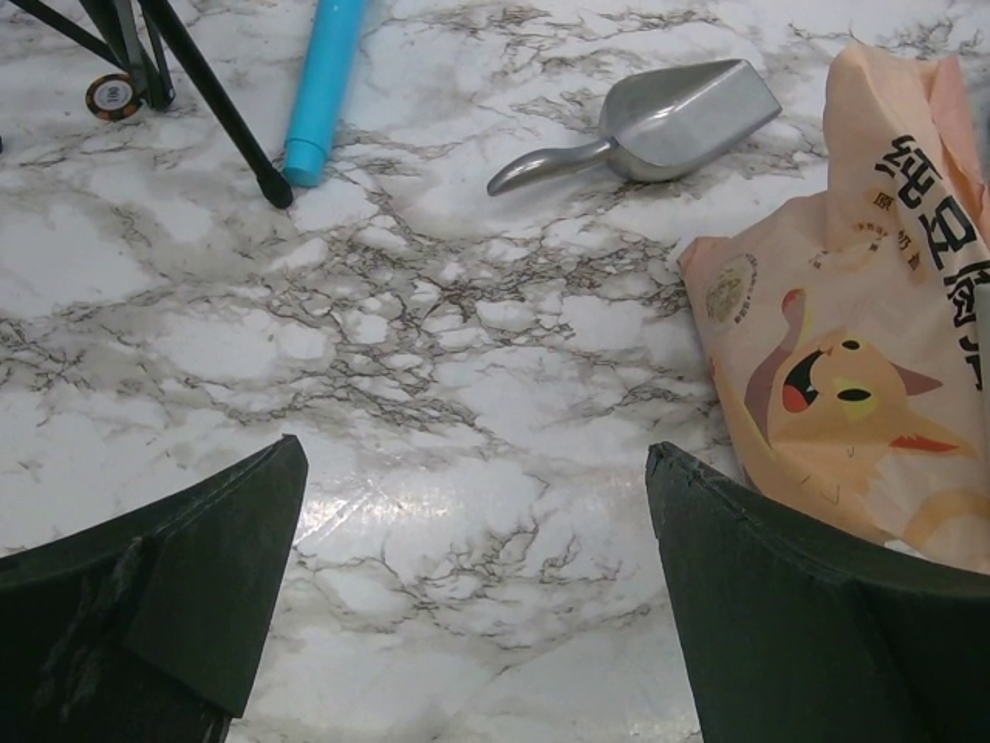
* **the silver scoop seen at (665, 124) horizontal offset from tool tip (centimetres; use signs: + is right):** 13
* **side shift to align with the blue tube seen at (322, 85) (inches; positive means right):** -5
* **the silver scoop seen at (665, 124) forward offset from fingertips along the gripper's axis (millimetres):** 351
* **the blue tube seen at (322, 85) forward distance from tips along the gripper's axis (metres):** 0.35
